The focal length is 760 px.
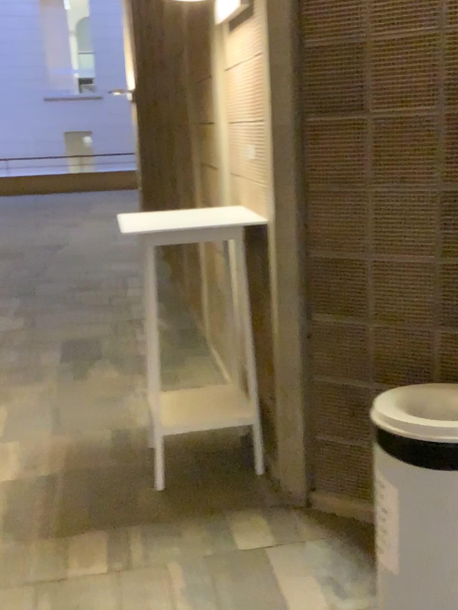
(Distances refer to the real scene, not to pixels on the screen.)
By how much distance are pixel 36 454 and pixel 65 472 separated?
0.28 meters

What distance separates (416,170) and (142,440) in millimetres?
2050

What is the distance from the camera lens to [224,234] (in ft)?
10.4

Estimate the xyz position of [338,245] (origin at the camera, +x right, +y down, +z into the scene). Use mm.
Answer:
(408, -225, 2830)

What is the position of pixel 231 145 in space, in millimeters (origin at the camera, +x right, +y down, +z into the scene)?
(13, -745, 3563)

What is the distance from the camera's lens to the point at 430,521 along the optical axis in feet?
7.07

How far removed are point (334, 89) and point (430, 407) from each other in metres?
1.19

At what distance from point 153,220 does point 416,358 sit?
1.23 m

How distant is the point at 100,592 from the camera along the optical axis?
8.67ft

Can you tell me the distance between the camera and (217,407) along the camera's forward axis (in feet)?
12.3

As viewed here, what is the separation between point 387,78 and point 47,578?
2.14m

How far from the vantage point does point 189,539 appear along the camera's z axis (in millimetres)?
2950

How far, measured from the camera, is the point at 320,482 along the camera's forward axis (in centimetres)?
312

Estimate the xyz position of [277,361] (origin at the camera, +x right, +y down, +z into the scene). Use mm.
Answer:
(197, 231, 3059)

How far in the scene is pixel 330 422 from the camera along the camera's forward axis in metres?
3.03

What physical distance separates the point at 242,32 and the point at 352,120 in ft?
2.57

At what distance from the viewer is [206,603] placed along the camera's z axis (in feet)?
8.35

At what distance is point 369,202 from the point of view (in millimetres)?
2728
